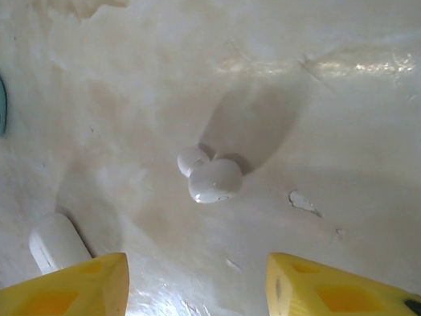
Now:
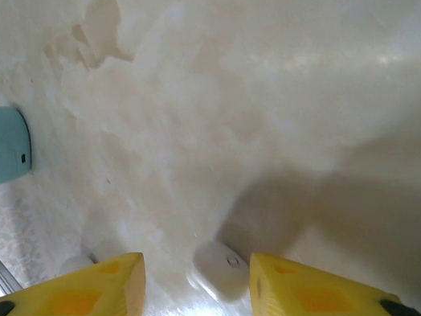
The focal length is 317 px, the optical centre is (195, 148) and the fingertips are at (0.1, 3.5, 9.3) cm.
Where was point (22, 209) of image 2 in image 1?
out of view
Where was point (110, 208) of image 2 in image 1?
[91, 157]
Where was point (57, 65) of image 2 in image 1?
[46, 18]
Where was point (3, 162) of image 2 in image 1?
out of view
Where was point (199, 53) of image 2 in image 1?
out of view
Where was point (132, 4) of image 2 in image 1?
out of view
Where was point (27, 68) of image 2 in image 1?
[10, 25]
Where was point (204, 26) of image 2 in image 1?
out of view
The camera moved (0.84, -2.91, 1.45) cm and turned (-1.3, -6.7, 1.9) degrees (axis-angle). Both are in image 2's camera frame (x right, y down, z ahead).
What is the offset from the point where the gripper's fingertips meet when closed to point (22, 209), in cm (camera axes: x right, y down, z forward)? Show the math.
Match in image 1: out of view, so can't triangulate
Estimated depth ≈ 29.6 cm
Right of the camera = (x − centre x) × depth ÷ focal length = (22 − 195) × 29.6 ÷ 317 = -16.2 cm
Down from the camera = (y − centre y) × depth ÷ focal length = (209 − 148) × 29.6 ÷ 317 = 5.7 cm
Offset = (right, down, depth) − fingertips = (-16.2, 5.7, 29.6) − (0.1, 3.5, 9.3) = (-16.3, 2.2, 20.3) cm
Would the fingertips close on that exact spot? no
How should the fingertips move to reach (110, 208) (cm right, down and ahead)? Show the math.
Match in image 1: (91, 157)
Lens distortion: small
Without the rotation = (91, 157) rotated by (1.3, 6.7, -1.9) degrees = (131, 152)
Shift in y = 152 − 208 = -56 px
Pixels from centre = 152 − 148 = 4 px
Depth = (focal length × move down − pixels from centre × move ahead) ÷ shift = (317 × (-2.91) − 4 × 1.45) ÷ (-56) = (-922.47 − 5.8) ÷ (-56) = -928.27 ÷ (-56) = 16.6 cm
Right of the camera = (x − centre x) × depth ÷ focal length = (110 − 195) × 16.6 ÷ 317 = -4.5 cm
Down from the camera = (y − centre y) × depth ÷ focal length = (208 − 148) × 16.6 ÷ 317 = 3.1 cm
Offset = (right, down, depth) − fingertips = (-4.5, 3.1, 16.6) − (0.1, 3.5, 9.3) = (-4.6, -0.4, 7.3) cm
Would the fingertips close on that exact spot? no
